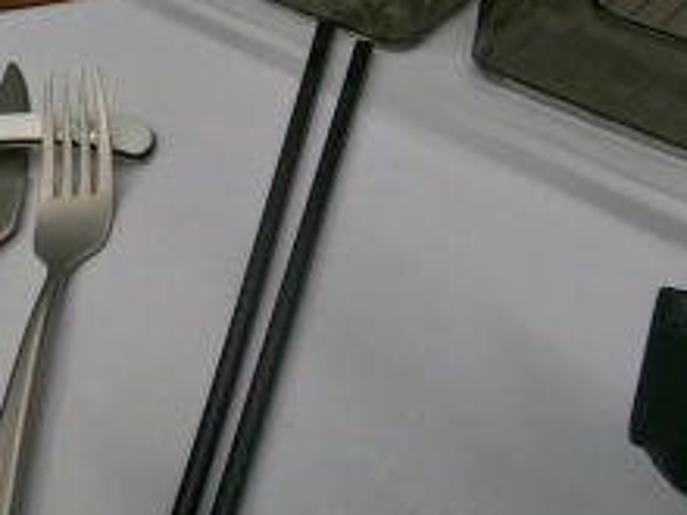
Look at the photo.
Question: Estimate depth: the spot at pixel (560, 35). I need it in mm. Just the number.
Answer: 200

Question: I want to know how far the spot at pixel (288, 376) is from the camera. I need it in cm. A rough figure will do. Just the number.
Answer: 16

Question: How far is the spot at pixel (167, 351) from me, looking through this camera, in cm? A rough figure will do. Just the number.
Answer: 16

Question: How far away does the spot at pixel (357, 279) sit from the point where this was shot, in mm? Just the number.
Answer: 175

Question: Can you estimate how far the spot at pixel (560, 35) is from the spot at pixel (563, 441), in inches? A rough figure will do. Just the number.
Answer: 4

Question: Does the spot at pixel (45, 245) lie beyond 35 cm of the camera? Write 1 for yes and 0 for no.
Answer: 0

